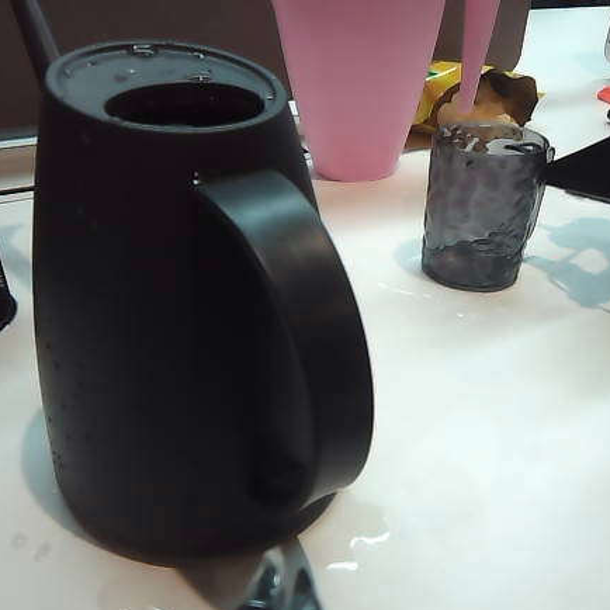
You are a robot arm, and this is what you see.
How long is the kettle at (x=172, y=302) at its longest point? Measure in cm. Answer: around 20.3 cm
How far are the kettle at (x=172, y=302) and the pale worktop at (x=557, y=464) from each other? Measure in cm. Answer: around 20.6 cm
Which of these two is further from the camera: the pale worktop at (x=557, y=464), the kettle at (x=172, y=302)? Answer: the pale worktop
